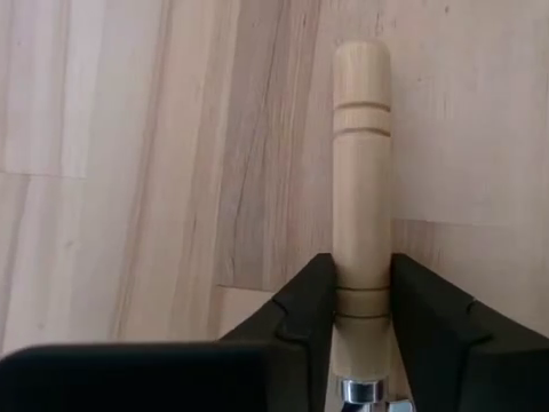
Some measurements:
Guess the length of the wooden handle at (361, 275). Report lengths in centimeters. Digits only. 9.1
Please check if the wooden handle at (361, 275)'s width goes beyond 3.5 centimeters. no
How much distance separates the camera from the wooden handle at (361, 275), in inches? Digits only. 3.9
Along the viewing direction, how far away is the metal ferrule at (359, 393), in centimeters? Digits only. 9.7
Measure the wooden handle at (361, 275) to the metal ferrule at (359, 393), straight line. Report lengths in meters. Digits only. 0.031
